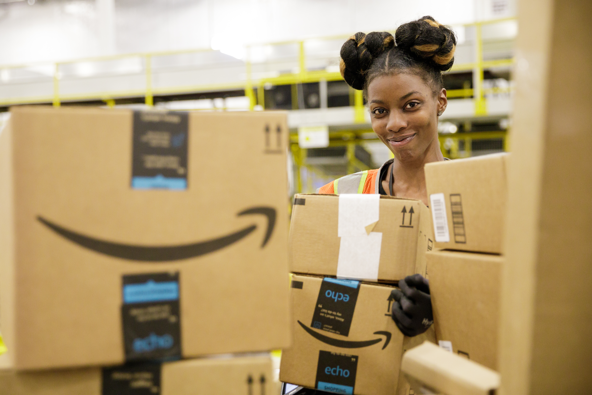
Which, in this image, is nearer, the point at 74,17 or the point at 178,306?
the point at 178,306

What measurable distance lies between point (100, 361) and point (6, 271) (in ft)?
0.86

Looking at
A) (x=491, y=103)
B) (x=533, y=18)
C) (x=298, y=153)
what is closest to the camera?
(x=533, y=18)

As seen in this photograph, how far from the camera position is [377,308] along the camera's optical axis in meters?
1.06

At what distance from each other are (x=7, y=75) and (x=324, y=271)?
10742 mm

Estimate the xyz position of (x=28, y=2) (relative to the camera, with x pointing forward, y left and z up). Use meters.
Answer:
(9.40, 6.07, 4.42)

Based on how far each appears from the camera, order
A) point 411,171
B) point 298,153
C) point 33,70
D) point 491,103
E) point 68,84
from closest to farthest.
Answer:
1. point 411,171
2. point 491,103
3. point 298,153
4. point 68,84
5. point 33,70

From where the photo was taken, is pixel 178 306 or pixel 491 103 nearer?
pixel 178 306

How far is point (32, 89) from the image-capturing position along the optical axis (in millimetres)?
7859

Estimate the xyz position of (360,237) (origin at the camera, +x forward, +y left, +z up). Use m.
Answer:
(1.11, -0.17, -0.11)

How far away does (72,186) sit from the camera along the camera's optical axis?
69 centimetres

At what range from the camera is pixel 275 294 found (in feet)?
2.45

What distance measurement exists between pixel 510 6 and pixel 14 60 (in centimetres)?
1012

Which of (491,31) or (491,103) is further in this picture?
(491,31)

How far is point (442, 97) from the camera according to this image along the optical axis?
1.78 metres

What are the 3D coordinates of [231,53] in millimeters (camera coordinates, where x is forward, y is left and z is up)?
(8336, 1290, 2897)

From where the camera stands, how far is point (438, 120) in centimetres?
269

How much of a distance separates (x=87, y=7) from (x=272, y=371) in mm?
10403

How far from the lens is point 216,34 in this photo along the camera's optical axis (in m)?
8.56

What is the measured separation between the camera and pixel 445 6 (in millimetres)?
7566

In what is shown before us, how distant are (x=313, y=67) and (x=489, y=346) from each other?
6503 mm

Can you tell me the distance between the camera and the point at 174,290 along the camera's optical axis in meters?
0.71

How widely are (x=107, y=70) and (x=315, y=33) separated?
4.53m
